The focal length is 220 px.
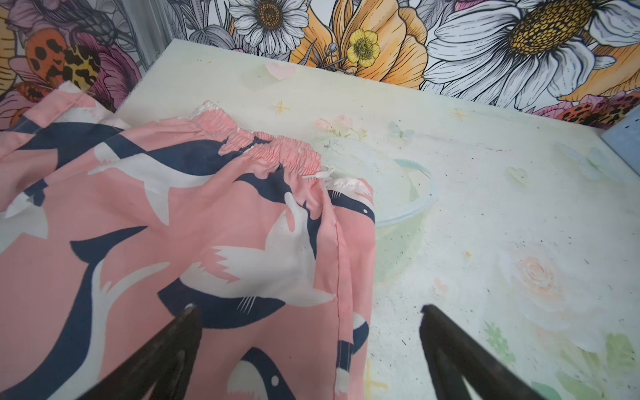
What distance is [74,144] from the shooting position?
0.585ft

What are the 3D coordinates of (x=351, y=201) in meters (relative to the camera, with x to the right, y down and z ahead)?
(0.035, 0.007, 0.202)

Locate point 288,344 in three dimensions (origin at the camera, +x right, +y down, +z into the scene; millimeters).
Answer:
(-13, 80, 127)

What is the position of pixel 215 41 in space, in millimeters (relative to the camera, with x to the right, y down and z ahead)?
(-175, -257, 406)

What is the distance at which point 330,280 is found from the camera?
15.0 centimetres

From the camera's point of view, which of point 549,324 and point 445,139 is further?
point 445,139

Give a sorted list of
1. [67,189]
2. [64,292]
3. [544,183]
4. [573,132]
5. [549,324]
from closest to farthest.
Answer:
[64,292] < [67,189] < [549,324] < [544,183] < [573,132]

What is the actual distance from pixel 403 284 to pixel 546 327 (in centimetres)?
15.6

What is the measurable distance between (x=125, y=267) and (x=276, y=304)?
0.084 m

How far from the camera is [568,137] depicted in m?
0.441

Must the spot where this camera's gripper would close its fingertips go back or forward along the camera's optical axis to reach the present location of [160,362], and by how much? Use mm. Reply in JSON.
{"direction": "back", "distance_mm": 23}

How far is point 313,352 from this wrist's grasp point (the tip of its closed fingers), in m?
0.047

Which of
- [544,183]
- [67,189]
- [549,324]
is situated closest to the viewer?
[67,189]

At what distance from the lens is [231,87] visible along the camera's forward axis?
347mm

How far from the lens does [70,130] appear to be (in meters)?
0.181

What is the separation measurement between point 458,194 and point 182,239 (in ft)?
1.092

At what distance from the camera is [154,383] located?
2.73 inches

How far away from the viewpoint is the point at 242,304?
0.125m

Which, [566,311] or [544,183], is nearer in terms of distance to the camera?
[566,311]

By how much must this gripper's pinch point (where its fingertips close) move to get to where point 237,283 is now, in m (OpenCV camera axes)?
(-0.041, -0.004, 0.030)

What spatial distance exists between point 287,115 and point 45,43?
0.880 ft

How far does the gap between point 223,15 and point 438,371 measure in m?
0.488

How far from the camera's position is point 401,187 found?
0.300 m

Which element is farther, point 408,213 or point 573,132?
point 573,132

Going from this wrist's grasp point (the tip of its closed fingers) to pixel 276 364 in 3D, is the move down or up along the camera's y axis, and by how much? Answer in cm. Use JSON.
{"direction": "down", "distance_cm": 3.7}

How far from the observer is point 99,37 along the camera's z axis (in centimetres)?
29.8

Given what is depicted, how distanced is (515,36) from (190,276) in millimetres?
557
